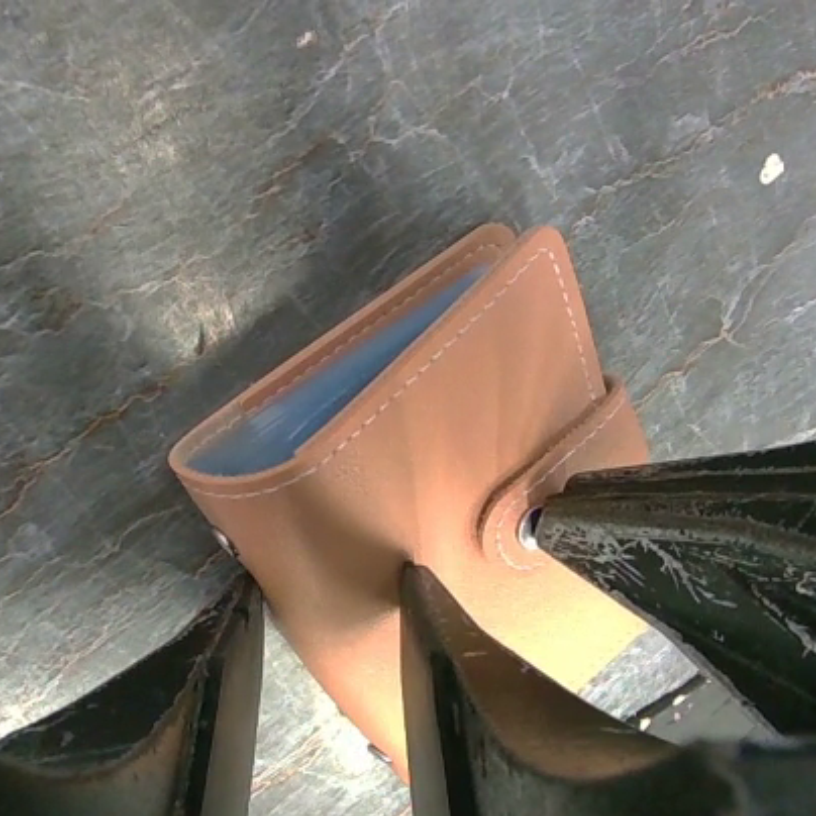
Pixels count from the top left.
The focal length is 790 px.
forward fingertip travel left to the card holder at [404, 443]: 0.006 m
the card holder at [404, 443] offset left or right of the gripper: 0.013 m to the right
